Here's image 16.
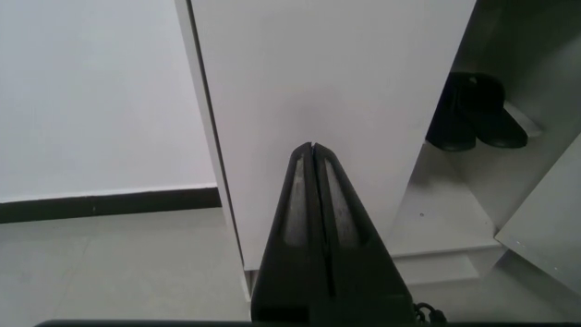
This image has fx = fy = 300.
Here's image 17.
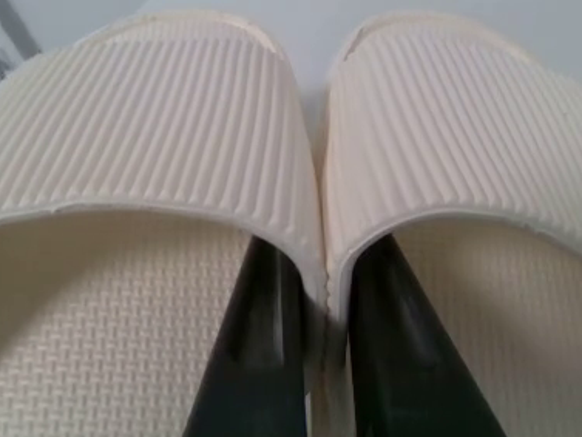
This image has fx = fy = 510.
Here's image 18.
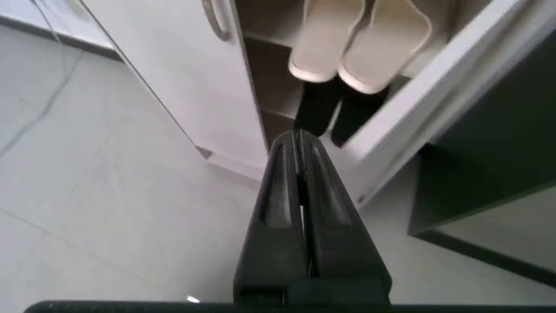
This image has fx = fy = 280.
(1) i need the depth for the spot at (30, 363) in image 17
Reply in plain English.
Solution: 5 inches or so.
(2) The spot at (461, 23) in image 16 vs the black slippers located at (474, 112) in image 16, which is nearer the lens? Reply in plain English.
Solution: Pretty sure it's the spot at (461, 23) in image 16.
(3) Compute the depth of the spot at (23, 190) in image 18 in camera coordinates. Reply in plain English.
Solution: Somewhere near 45 inches.
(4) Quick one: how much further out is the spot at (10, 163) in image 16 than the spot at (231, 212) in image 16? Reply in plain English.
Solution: The spot at (10, 163) in image 16 is farther by 11 inches.
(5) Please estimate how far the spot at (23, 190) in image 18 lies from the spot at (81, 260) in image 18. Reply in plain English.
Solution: It comes to 16 inches.
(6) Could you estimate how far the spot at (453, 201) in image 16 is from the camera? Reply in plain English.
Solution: The depth is 28 inches.
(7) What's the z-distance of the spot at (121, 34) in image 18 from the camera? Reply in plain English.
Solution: I'd estimate 20 inches.
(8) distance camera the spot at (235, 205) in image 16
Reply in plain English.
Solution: The camera is 18 inches from the spot at (235, 205) in image 16.
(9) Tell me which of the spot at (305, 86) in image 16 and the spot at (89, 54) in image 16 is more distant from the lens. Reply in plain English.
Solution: Probably the spot at (89, 54) in image 16.
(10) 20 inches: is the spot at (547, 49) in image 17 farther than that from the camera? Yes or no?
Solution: no
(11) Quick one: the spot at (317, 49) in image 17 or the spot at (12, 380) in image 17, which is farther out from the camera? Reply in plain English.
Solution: the spot at (317, 49) in image 17
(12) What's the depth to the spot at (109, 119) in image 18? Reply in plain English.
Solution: I'd say 48 inches.
